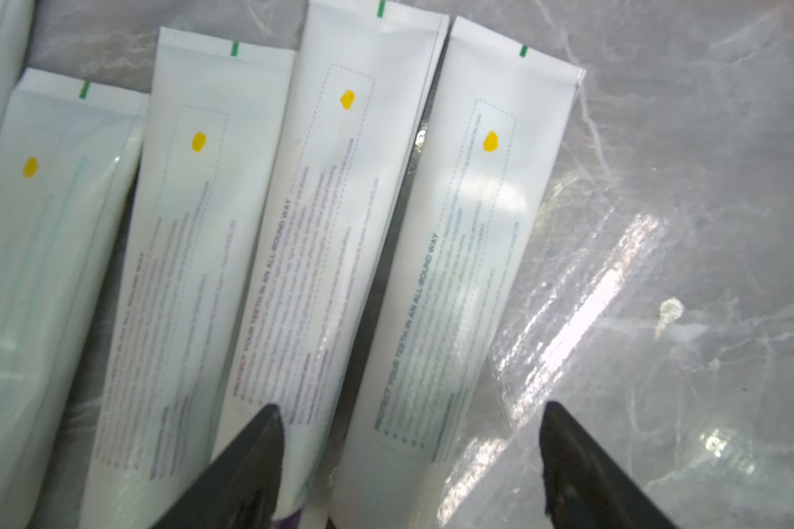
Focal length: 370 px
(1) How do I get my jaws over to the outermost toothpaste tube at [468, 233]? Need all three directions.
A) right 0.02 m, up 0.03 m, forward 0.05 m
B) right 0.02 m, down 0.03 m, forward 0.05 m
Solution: A
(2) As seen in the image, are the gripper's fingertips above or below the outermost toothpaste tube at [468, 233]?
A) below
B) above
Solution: A
